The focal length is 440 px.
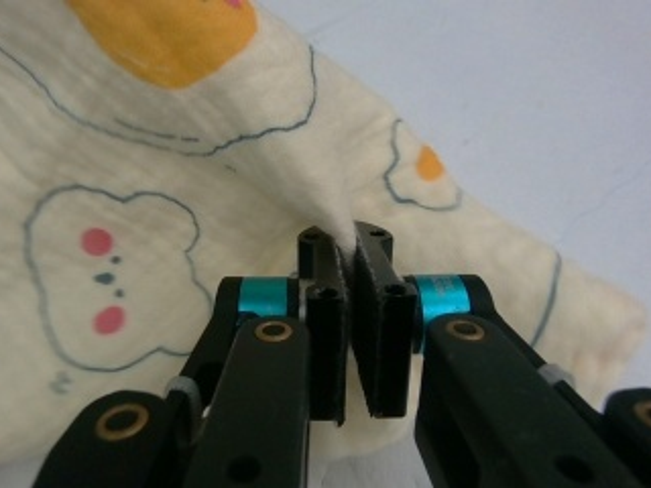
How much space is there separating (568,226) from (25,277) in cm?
17.9

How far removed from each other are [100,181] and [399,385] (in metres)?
0.12

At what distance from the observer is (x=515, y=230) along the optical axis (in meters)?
0.16

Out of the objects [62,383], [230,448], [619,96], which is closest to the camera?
[230,448]

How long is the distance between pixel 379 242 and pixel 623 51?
176mm

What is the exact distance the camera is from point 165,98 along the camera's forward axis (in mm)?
136

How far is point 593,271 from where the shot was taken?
0.501 feet

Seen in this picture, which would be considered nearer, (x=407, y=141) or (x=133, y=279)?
(x=133, y=279)

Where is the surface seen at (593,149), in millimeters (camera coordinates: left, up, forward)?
(-102, 36, 175)

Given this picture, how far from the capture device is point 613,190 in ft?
0.55

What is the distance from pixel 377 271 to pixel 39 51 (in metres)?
0.16

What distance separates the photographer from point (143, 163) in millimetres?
143

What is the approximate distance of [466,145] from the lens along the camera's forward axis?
0.570ft

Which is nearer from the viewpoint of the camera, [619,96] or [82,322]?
[82,322]

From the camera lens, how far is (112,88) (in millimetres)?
147

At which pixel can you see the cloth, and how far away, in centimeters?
(119, 204), 13.8 centimeters

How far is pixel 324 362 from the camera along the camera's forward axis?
78 mm

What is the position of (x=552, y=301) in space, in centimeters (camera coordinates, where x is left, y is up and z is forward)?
(-6.3, -1.6, 12.8)
